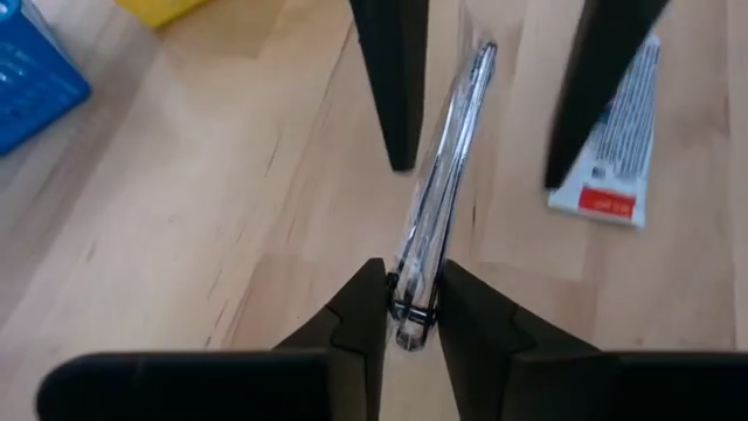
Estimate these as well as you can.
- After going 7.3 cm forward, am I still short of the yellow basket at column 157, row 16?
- yes
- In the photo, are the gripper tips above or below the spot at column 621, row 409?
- In the photo, the gripper tips are above the spot at column 621, row 409.
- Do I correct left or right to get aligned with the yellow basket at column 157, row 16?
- Hmm, left.
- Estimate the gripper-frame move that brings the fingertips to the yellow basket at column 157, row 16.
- It's 14.3 cm left, 9.0 cm up and 15.5 cm forward in the gripper's frame.
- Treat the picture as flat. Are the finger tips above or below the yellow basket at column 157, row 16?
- In the picture, the finger tips are below the yellow basket at column 157, row 16.
